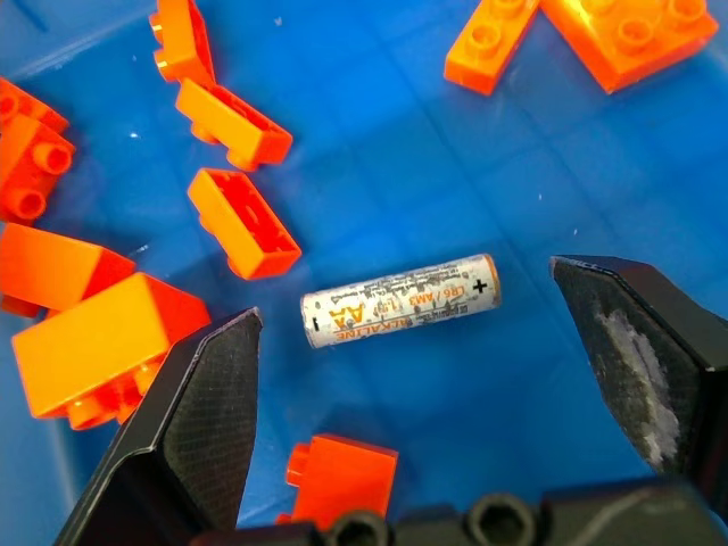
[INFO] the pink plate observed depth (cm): Pink plate not found.
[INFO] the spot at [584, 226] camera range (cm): 12.1
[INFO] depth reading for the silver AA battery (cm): 10.7
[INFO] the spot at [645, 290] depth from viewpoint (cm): 7.3
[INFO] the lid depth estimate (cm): Not in frame.
